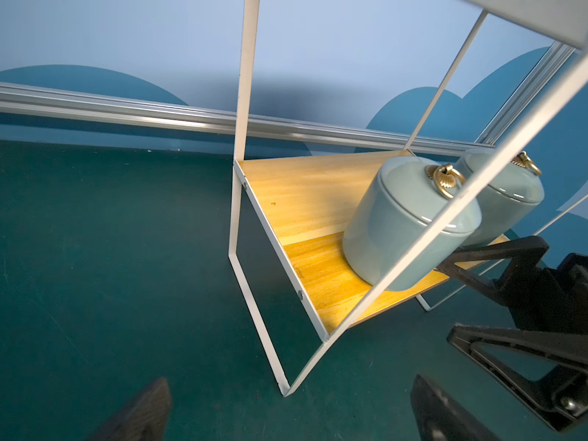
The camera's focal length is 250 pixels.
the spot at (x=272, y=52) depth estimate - 47 cm.
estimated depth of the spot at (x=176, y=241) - 37 cm.
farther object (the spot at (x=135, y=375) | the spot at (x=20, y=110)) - The spot at (x=20, y=110).
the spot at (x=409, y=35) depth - 53 cm.
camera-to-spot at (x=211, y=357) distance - 28 cm.
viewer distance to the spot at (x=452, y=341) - 16 cm.
